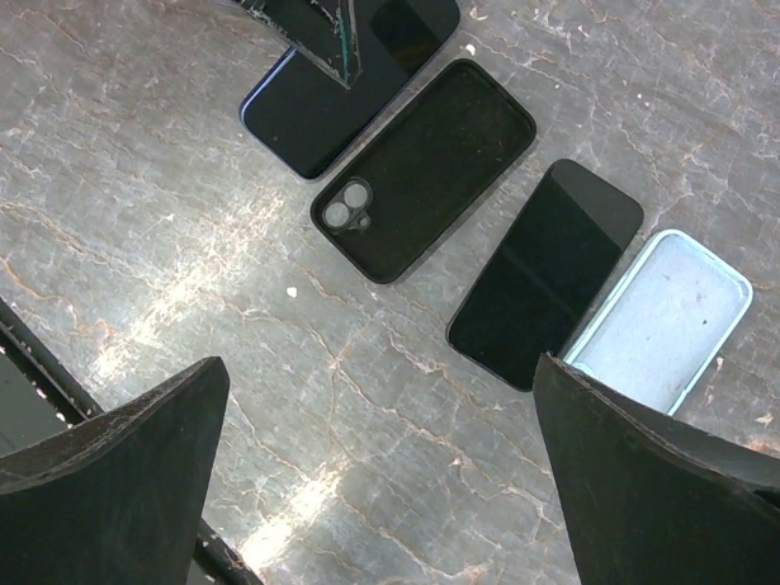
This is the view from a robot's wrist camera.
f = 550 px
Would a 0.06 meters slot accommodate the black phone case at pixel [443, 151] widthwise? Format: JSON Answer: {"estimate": false}
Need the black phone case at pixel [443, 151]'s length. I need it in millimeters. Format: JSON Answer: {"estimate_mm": 153}
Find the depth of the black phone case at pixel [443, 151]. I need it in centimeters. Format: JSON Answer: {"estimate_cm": 37}
